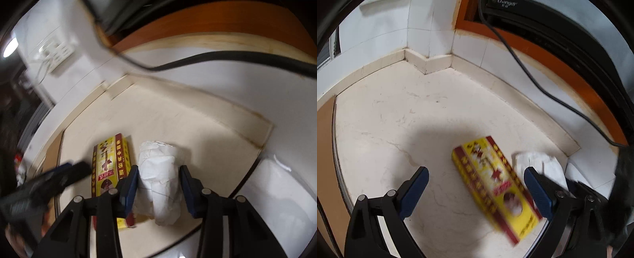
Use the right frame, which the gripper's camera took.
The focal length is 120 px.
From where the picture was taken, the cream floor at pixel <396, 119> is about 17.3 centimetres away.
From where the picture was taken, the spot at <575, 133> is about 17.8 centimetres away.
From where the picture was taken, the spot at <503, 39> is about 15.0 centimetres away.
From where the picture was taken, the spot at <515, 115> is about 24.1 centimetres away.
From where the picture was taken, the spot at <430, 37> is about 20.4 centimetres away.
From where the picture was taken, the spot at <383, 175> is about 12.0 centimetres away.
